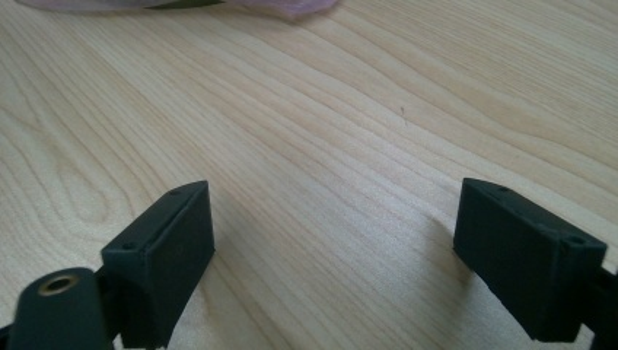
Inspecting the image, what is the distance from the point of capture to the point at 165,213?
6.9 cm

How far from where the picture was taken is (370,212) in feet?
0.353

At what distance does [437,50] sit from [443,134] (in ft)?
0.160

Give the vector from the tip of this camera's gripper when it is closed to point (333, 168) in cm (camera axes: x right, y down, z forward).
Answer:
(0.0, -0.9, 0.3)

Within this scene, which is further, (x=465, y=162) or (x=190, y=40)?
(x=190, y=40)

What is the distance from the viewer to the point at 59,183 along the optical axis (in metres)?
0.113

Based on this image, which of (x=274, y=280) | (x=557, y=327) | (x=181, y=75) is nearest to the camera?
(x=557, y=327)

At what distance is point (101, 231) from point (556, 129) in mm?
172

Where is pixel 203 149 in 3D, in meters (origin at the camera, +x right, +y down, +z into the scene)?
(-0.040, -0.010, 0.120)

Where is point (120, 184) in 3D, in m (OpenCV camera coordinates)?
(-0.067, 0.003, 0.113)

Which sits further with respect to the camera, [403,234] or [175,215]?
[403,234]

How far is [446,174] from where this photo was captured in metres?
0.115

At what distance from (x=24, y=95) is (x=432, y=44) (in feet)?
0.595

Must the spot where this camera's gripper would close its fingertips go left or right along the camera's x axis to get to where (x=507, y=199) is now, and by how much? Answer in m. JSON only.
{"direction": "right", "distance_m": 0.038}

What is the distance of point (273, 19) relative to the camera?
0.157 metres

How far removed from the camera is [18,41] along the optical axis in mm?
149

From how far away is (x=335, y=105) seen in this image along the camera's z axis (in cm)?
13.0

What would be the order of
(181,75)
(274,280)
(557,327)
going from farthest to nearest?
1. (181,75)
2. (274,280)
3. (557,327)

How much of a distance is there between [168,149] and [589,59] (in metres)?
0.189

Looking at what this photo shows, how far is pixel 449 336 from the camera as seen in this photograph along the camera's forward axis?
3.52 inches

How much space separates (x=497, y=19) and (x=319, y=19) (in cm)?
8.9

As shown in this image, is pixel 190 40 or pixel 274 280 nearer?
pixel 274 280

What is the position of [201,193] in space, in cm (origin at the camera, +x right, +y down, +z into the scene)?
(-2.7, 0.5, 8.1)

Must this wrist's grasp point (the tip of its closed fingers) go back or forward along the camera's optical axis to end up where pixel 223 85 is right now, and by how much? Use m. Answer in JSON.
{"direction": "forward", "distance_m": 0.023}

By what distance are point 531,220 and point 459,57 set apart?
106 millimetres

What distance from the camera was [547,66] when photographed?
142mm

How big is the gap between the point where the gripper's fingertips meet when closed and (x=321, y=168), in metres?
0.010
